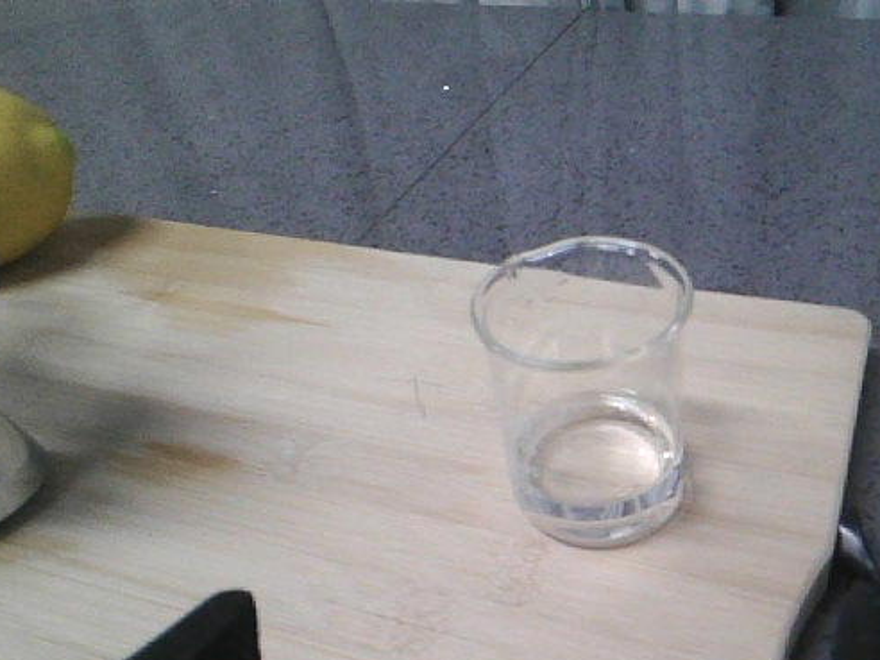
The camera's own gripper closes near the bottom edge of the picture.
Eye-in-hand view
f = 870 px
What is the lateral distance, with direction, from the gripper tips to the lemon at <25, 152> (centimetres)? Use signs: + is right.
-18.7
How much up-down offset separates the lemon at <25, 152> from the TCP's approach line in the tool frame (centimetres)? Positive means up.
4.6
